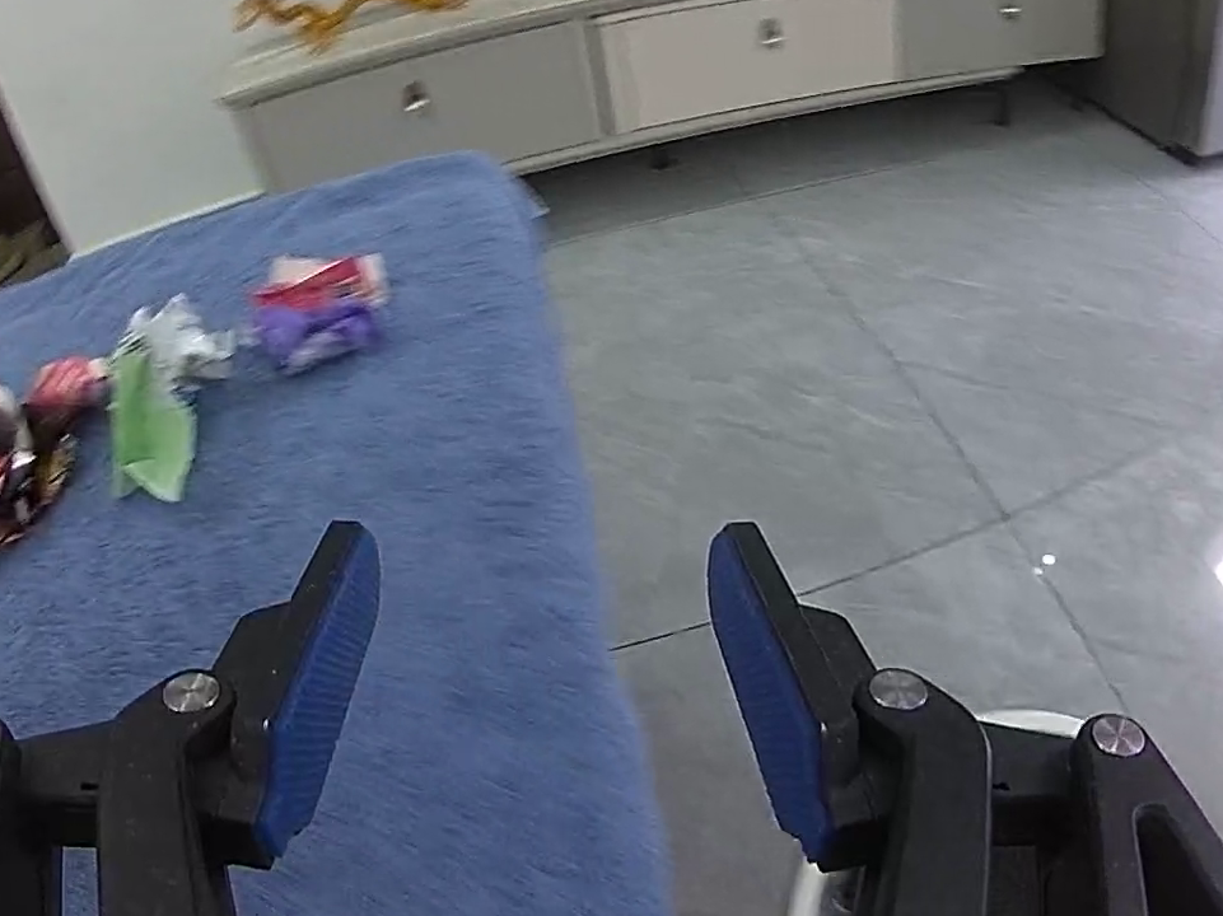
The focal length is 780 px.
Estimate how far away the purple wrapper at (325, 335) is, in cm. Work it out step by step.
True size ~ 6.6 cm
Opposite edges: (258, 340), (379, 332)
Size in the image = sqrt((379 - 258)**2 + (340 - 332)**2) = 121 px
Distance = focal length * true size / size in the image = 780 * 6.6 / 121 = 42.5 cm
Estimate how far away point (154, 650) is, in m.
0.281
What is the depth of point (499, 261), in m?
0.463
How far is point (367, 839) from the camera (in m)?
0.209
